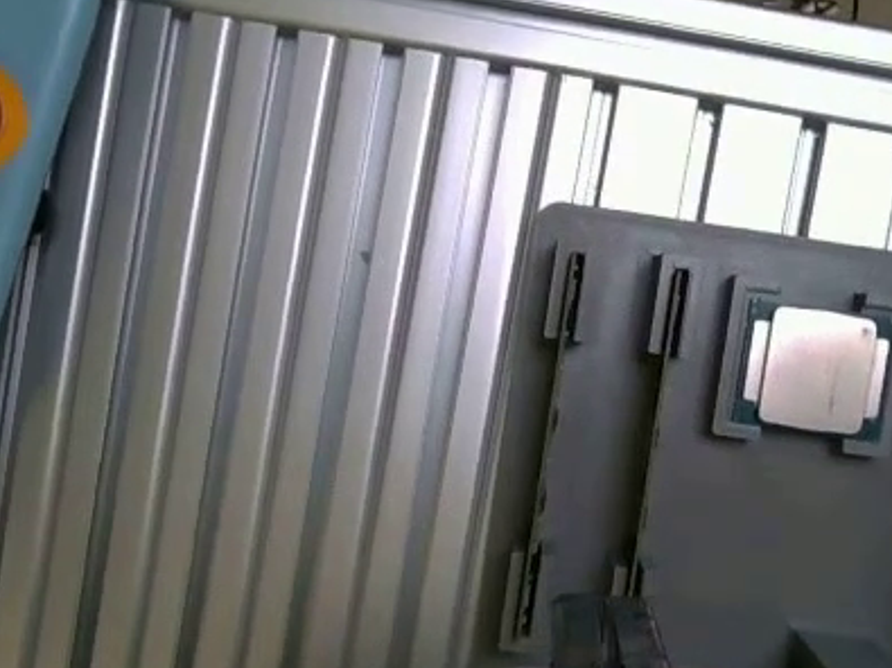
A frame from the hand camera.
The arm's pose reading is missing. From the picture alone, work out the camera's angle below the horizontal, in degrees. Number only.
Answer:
85
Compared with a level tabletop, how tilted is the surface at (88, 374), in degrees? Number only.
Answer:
0
